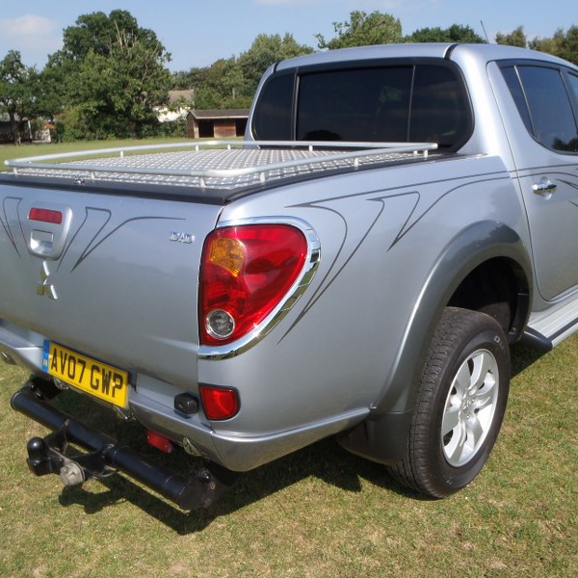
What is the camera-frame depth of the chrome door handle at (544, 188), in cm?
274.0
